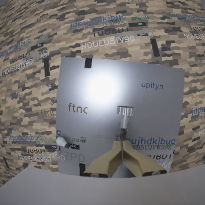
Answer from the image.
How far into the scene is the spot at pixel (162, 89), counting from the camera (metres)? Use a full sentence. Looking through the camera, the spot at pixel (162, 89) is about 0.267 m away.
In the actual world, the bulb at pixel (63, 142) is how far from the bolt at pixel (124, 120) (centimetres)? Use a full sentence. The direct distance between the bulb at pixel (63, 142) and the bolt at pixel (124, 120) works out to 15.7 cm.
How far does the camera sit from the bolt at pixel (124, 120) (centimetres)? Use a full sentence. The z-distance from the camera to the bolt at pixel (124, 120) is 25.4 cm.
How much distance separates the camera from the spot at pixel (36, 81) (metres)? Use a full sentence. The distance from the camera to the spot at pixel (36, 81) is 0.297 m.
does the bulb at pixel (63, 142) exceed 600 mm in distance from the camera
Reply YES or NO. NO
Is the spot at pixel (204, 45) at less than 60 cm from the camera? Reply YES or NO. YES
